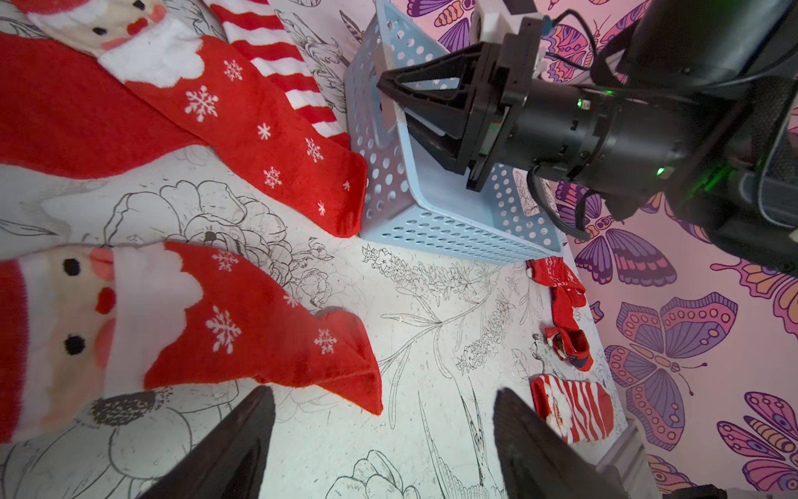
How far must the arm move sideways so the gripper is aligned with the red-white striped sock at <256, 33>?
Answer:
Something like 11.4cm to the left.
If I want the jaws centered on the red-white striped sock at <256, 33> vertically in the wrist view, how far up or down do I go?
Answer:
I'd say 13.2cm up.
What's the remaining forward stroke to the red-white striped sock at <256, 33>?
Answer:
Approximately 23.7cm.
